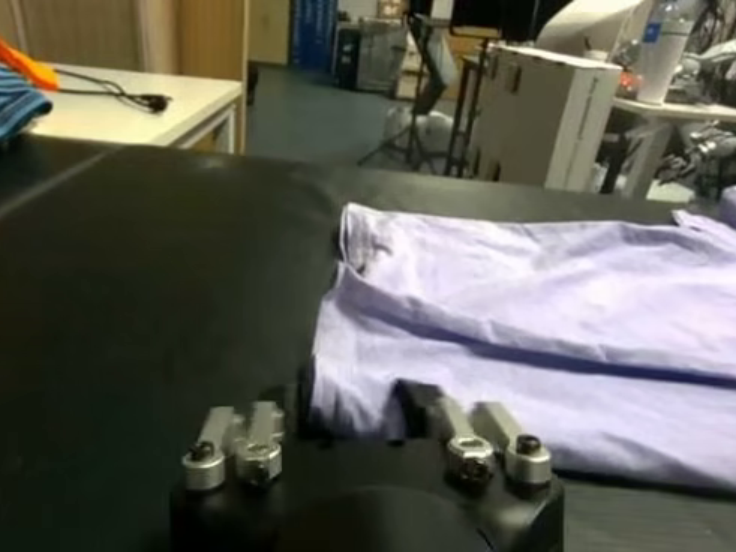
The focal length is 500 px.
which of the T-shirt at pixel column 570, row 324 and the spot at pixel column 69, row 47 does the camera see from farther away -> The spot at pixel column 69, row 47 is further away.
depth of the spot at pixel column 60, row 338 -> The depth is 25.3 cm.
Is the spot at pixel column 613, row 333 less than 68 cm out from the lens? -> yep
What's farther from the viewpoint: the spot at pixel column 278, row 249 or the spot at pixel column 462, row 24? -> The spot at pixel column 462, row 24, I'd say.
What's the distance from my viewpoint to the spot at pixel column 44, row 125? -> I'd say 61.2 cm.
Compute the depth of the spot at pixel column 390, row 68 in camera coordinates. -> The depth is 555.1 cm.
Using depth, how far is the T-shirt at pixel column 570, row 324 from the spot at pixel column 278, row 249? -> Straight line: 21.0 cm.
